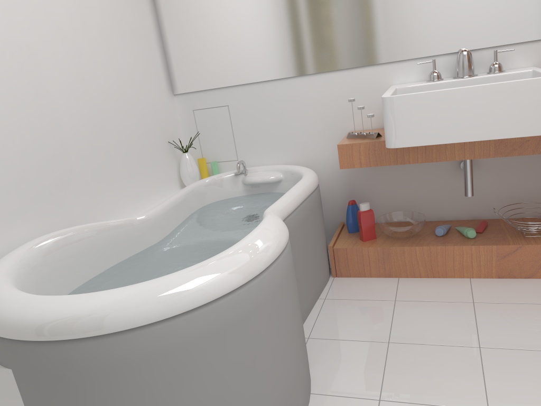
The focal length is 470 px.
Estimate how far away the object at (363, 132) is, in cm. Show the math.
Edge pixels: (354, 98), (354, 138)
True span ≈ 19.9 cm
Span in pixels = 138 − 98 = 40 px
Distance from the camera = focal length × true span ÷ span in pixels = 470 × 19.9 ÷ 40 = 233.8 cm
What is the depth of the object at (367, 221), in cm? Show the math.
Edge pixels: (364, 202), (368, 240)
True span ≈ 20.0 cm
Span in pixels = √((368 − 364)² + (240 − 202)²) = 38 px
Distance from the camera = focal length × true span ÷ span in pixels = 470 × 20.0 ÷ 38 = 247.4 cm
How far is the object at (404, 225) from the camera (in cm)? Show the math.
Edge pixels: (377, 222), (425, 219)
True span ≈ 25.3 cm
Span in pixels = √((425 − 377)² + (222 − 219)²) = 48 px
Distance from the camera = focal length × true span ÷ span in pixels = 470 × 25.3 ÷ 48 = 247.7 cm
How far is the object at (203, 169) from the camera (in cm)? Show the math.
Edge pixels: (201, 158), (205, 178)
True span ≈ 12.8 cm
Span in pixels = √((205 − 201)² + (178 − 158)²) = 20 px
Distance from the camera = focal length × true span ÷ span in pixels = 470 × 12.8 ÷ 20 = 300.8 cm
